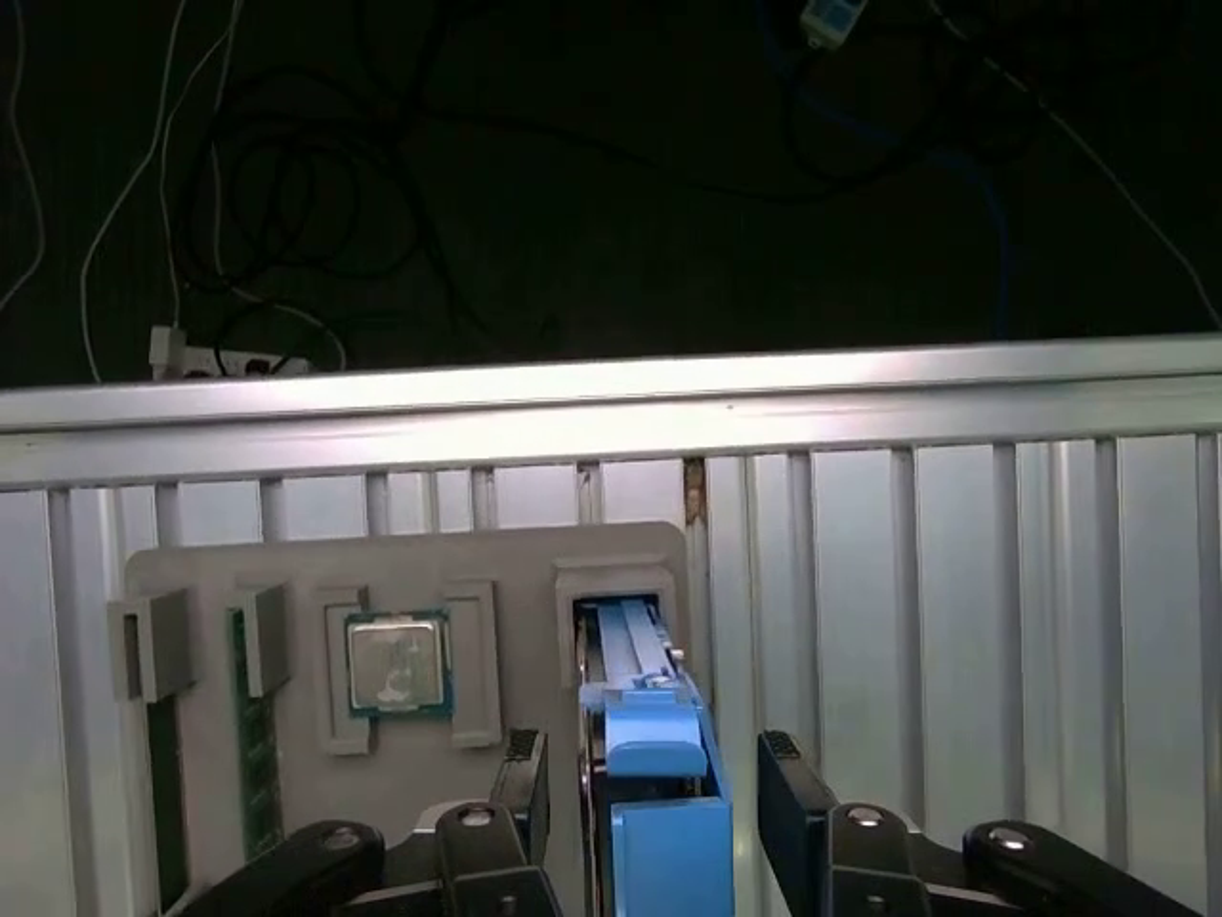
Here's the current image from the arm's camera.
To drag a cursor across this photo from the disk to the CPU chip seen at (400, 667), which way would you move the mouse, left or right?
left
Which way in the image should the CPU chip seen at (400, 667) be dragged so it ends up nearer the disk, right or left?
right
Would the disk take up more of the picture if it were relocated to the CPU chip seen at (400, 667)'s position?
no
